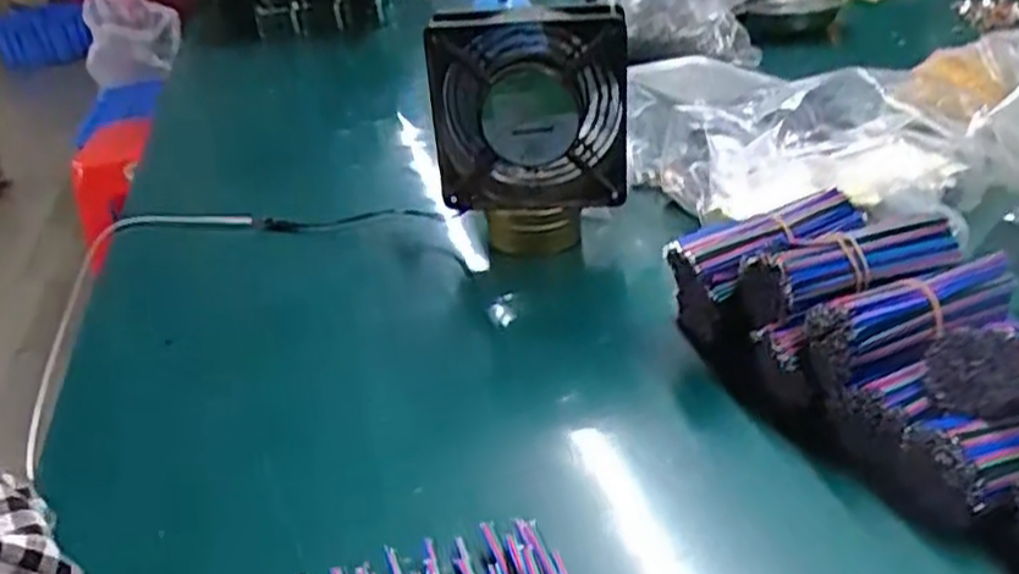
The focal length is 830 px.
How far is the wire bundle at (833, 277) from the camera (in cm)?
39.5
